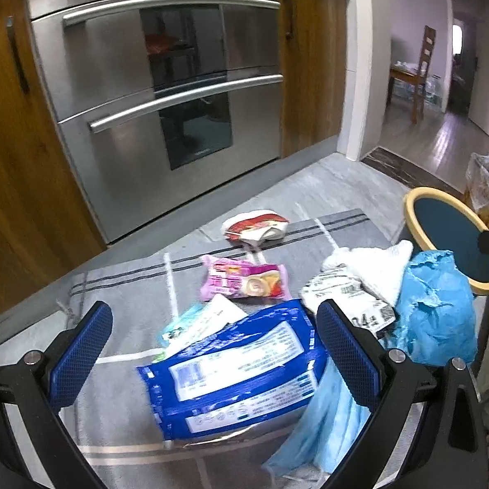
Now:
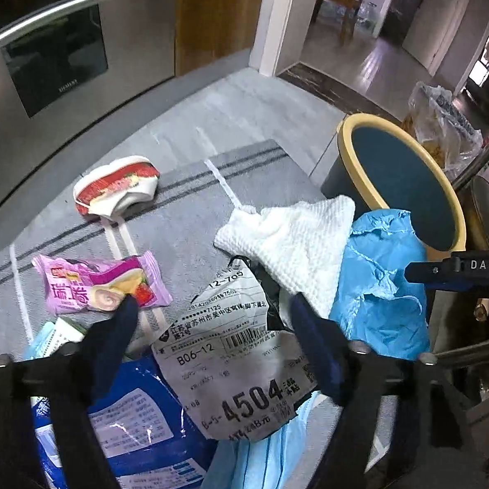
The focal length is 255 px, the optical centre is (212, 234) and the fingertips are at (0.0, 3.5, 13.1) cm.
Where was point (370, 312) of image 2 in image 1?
[425, 320]
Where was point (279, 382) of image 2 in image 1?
[368, 317]
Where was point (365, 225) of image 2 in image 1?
[420, 259]
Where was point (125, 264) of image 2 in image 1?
[270, 266]
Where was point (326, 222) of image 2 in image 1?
[393, 254]
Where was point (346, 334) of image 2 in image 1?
[402, 328]
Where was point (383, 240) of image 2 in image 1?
[434, 270]
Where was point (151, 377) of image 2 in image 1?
[295, 312]
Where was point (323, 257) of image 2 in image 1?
[390, 276]
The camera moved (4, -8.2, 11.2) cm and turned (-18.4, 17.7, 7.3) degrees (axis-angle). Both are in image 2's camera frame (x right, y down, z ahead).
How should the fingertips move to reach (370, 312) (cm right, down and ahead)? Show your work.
In image 1: (425, 320)
Lens distortion: too large to triangulate
Estimated depth ≈ 18.5 cm
Right of the camera ≈ 14.0 cm
Down from the camera ≈ 6.9 cm
From the fingertips = (right, down, depth) - fingertips = (14.0, 6.9, 18.5) - (0.0, 3.5, 13.1) = (14.0, 3.4, 5.4) cm
Between the fingers? no
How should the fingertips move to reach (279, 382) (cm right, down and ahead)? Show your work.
In image 1: (368, 317)
Lens distortion: noticeable, but triangulation still works here
Without the rotation = (368, 317) rotated by (18.4, -17.7, -7.3) degrees = (273, 215)
Disparity in y = 215 - 382 = -167 px
Pixels from centre = 215 - 234 = -19 px
Depth = (focal length × move down - pixels from centre × move ahead) / disparity = (255 × (-8.2) - (-19) × 11.2) / (-167) = (-2091 - (-212.8)) / (-167) = -1878.2 / (-167) = 11.2 cm
Right of the camera ≈ 3.5 cm
Down from the camera ≈ 7.6 cm
From the fingertips = (right, down, depth) - fingertips = (3.5, 7.6, 11.2) - (0.0, 3.5, 13.1) = (3.5, 4.1, -1.9) cm
Between the fingers? no
